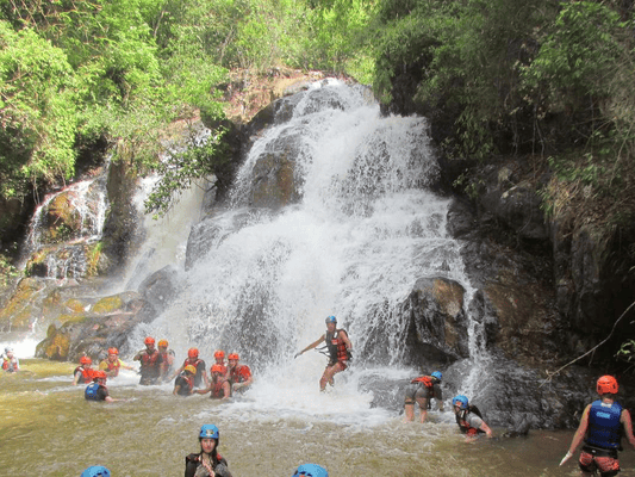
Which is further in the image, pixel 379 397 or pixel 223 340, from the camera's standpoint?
pixel 223 340

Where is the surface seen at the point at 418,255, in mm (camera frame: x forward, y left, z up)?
(10570, -2061, -352)

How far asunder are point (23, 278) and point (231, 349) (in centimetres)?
964

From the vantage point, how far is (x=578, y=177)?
7.09 meters

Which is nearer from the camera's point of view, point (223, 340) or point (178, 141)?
point (223, 340)

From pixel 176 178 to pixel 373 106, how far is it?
22.7ft

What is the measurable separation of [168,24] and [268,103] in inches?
391

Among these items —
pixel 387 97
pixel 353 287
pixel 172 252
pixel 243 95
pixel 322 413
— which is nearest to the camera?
pixel 322 413

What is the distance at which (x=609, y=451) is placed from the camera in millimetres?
4320

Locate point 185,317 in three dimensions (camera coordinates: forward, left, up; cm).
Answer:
(1198, 300, -180)

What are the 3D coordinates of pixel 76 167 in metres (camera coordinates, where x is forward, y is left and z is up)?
(21.73, 9.87, 2.91)

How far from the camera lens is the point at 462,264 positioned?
10.0 metres

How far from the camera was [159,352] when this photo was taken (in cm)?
960

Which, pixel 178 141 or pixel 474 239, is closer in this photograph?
pixel 474 239

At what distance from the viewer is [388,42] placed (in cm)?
1204

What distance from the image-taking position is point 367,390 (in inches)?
319

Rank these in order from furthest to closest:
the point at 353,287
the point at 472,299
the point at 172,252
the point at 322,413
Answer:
the point at 172,252, the point at 353,287, the point at 472,299, the point at 322,413

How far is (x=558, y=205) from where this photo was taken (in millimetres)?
7982

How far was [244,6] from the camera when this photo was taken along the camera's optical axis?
27.1 metres

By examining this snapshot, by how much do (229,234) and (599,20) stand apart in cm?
963

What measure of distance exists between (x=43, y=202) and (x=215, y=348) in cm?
1277

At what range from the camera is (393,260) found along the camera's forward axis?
1070cm

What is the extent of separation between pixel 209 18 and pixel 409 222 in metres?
20.1
